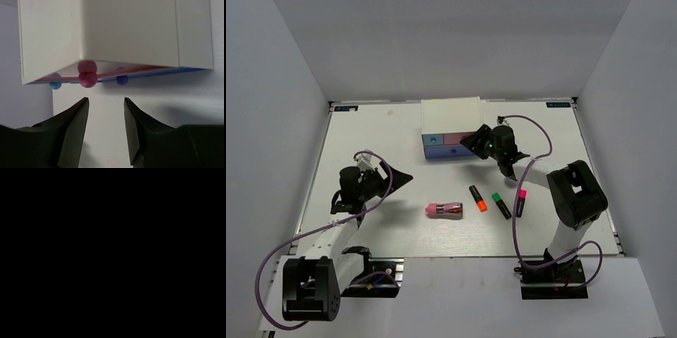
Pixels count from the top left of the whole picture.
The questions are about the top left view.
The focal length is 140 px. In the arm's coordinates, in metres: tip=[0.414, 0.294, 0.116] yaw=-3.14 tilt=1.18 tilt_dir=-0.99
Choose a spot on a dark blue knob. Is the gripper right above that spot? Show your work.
Dark blue knob: at (121, 79)
Where the gripper would land: (159, 97)
Error right in the picture: about -0.035 m
Error up in the picture: about 0.025 m
Picture right, in the arm's axes = (cos(yaw), sin(yaw)) = (cos(-3.14), sin(-3.14)) = (-1.000, -0.002)
Picture up, in the arm's axes = (-sin(yaw), cos(yaw)) = (0.002, -1.000)
Move = error right * picture right + error up * picture up = -0.035 * (-1.000, -0.002) + 0.025 * (0.002, -1.000) = (0.035, -0.025) m
Goal = tip + move = (0.414, 0.294) + (0.035, -0.025) = (0.449, 0.269) m
Distance to move = sqrt(0.035^2 + (-0.025)^2) = 0.043 m
Lined up (within 0.02 m)? 0.043 >= 0.02, so no
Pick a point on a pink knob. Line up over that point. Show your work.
Pink knob: at (88, 78)
Where the gripper would land: (159, 97)
Error right in the picture: about 0.006 m (measured parallel to the ground, though from here the point appears left of the landing spot)
Error up in the picture: about 0.023 m
Picture right, in the arm's axes = (cos(yaw), sin(yaw)) = (cos(-3.14), sin(-3.14)) = (-1.000, -0.002)
Picture up, in the arm's axes = (-sin(yaw), cos(yaw)) = (0.002, -1.000)
Move = error right * picture right + error up * picture up = 0.006 * (-1.000, -0.002) + 0.023 * (0.002, -1.000) = (-0.006, -0.023) m
Goal = tip + move = (0.414, 0.294) + (-0.006, -0.023) = (0.408, 0.271) m
Distance to move = sqrt((-0.006)^2 + (-0.023)^2) = 0.024 m
Already lined up (within 0.02 m)? 0.024 >= 0.02, so no
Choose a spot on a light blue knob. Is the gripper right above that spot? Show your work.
Light blue knob: at (55, 84)
Where the gripper would land: (159, 97)
Error right in the picture: about -0.108 m
Error up in the picture: about 0.017 m
Picture right, in the arm's axes = (cos(yaw), sin(yaw)) = (cos(-3.14), sin(-3.14)) = (-1.000, -0.002)
Picture up, in the arm's axes = (-sin(yaw), cos(yaw)) = (0.002, -1.000)
Move = error right * picture right + error up * picture up = -0.108 * (-1.000, -0.002) + 0.017 * (0.002, -1.000) = (0.108, -0.017) m
Goal = tip + move = (0.414, 0.294) + (0.108, -0.017) = (0.522, 0.277) m
Distance to move = sqrt(0.108^2 + (-0.017)^2) = 0.109 m
Lined up (within 0.02 m)? 0.109 >= 0.02, so no
